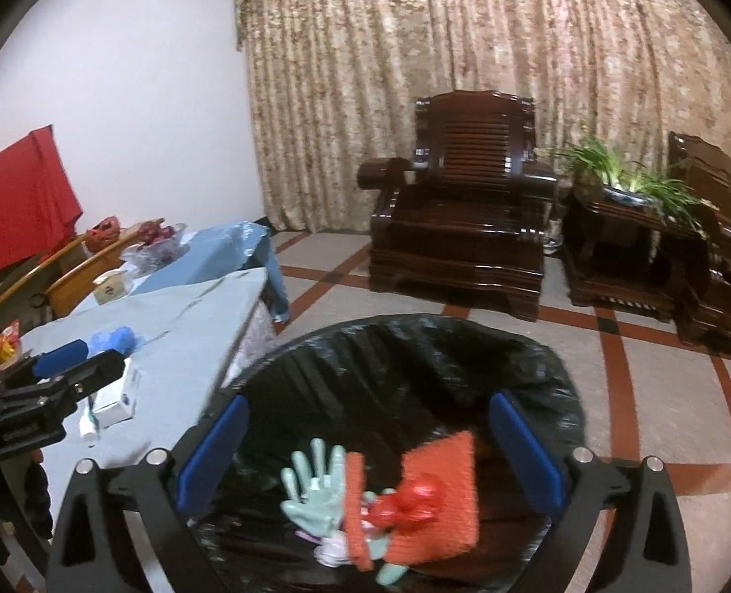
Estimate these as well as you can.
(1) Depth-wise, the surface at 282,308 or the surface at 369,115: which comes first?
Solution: The surface at 282,308
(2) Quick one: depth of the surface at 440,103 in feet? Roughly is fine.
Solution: 5 ft
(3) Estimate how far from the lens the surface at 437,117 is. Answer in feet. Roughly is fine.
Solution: 5 ft
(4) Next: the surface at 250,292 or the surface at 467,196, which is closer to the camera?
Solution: The surface at 250,292
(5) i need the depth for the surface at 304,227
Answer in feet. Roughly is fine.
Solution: 8 ft
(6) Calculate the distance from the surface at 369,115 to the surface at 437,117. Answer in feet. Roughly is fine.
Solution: 2 ft
